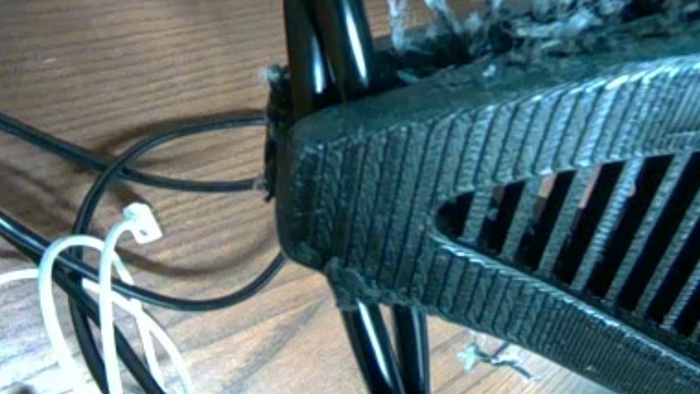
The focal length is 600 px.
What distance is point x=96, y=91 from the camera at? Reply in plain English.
The range from the camera to point x=96, y=91 is 0.238 m.
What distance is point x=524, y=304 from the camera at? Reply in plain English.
The range from the camera to point x=524, y=304 is 0.064 m.
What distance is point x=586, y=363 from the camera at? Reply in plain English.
The range from the camera to point x=586, y=363 is 0.067 m.
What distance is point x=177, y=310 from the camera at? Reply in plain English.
The range from the camera to point x=177, y=310 is 0.247 m.
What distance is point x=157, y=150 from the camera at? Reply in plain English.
The range from the camera to point x=157, y=150 is 0.249 m.
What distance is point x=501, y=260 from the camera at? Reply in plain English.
The range from the camera to point x=501, y=260 is 0.063 m.
